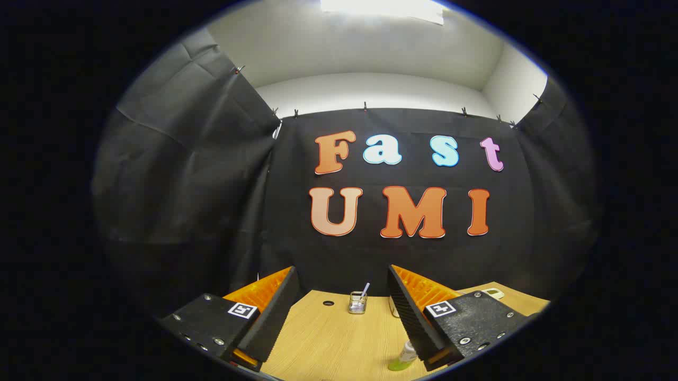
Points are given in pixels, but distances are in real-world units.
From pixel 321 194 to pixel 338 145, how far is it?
0.38 m

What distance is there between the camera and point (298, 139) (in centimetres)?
112.0

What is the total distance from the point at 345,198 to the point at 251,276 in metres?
0.75

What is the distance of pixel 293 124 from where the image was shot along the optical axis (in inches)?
46.36

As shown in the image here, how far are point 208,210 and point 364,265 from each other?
81.8 centimetres

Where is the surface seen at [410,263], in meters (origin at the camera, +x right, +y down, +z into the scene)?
(0.346, 0.387, 0.783)

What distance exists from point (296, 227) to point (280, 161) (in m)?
0.52

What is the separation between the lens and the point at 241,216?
83.1 centimetres

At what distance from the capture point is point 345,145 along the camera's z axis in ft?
3.40

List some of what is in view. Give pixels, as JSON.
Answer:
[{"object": "pale wooden worktop", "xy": [328, 344]}, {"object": "green-juice plastic bottle", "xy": [403, 358]}, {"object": "small glass cup", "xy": [358, 302]}]

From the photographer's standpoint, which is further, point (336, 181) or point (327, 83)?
point (327, 83)

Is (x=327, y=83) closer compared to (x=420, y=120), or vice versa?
(x=420, y=120)

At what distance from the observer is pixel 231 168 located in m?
0.76

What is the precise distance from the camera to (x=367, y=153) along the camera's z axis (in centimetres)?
99.1

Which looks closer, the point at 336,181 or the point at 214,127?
the point at 214,127

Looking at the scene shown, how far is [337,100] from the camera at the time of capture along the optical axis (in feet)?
4.78

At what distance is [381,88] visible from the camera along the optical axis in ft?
4.75

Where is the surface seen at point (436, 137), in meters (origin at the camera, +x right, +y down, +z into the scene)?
(0.606, -0.447, 0.948)
